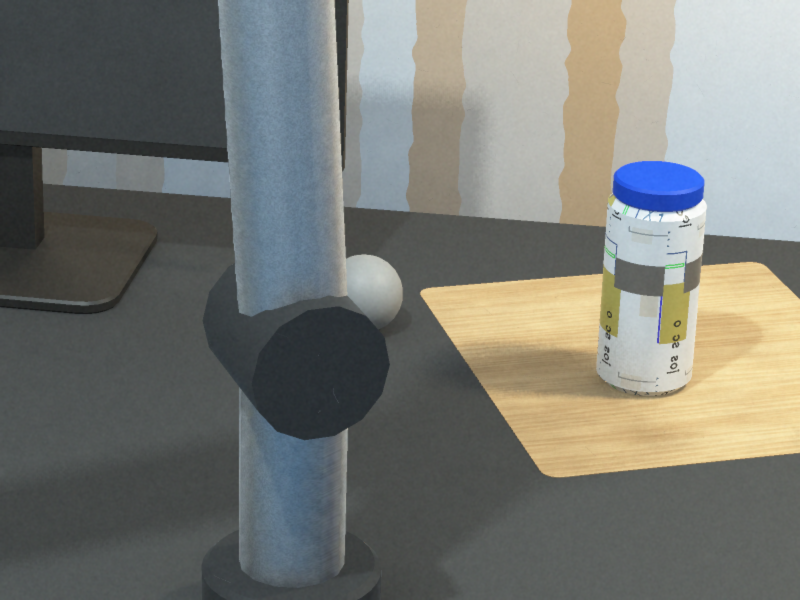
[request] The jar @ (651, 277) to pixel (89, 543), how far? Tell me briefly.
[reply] Around 43 cm, point to point.
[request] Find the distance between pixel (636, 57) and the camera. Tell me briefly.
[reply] Depth: 213 cm.
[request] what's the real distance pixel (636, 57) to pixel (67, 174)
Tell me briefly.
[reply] Estimated: 54 cm.
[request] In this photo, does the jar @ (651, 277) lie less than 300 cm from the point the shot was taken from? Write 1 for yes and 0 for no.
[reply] 1
